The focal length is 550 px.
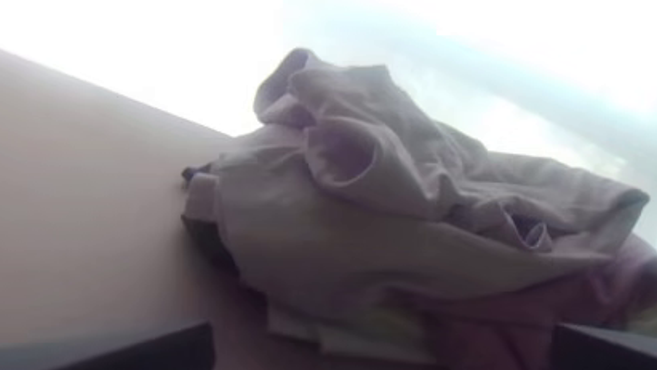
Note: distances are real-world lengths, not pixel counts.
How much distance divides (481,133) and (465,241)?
406 mm

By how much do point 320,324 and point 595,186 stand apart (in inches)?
9.33

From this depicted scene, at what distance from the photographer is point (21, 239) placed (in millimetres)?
289

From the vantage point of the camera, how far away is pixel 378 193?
10.73 inches

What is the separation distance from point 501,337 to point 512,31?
43.6 cm

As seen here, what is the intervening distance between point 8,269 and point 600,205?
392 millimetres

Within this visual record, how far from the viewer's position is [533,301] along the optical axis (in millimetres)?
317

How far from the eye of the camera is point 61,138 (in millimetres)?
412

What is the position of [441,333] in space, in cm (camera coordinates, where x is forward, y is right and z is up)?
(31.8, 6.7, -9.0)

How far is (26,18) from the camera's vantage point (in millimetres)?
648

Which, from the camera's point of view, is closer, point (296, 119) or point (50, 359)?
point (50, 359)

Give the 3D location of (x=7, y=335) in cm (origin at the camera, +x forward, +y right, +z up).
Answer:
(22.3, -15.5, -7.0)

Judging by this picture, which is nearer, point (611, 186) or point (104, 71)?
point (611, 186)

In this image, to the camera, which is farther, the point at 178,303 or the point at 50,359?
the point at 178,303

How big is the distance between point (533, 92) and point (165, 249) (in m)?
0.50

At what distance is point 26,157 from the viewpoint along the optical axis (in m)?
0.37

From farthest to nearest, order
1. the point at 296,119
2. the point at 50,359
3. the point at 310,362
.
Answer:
the point at 296,119
the point at 310,362
the point at 50,359

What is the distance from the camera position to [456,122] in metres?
0.67

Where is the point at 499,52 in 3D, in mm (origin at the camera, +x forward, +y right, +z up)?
(635, 206, 164)

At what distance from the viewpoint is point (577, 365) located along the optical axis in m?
0.09

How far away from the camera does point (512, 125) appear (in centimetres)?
66.6

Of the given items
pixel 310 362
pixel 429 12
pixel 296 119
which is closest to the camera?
pixel 310 362

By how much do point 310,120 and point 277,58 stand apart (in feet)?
1.12
